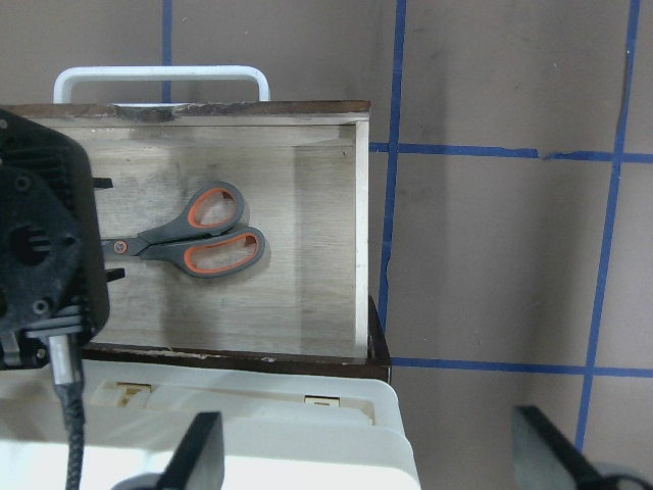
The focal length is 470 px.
Horizontally, the white bar handle is offset from the gripper to the left.
The gripper-frame vertical offset from the gripper line to the white bar handle comes out to 0.179 m up.
Measured along the approach axis, the fingertips are short of the white bar handle by 0.259 m.
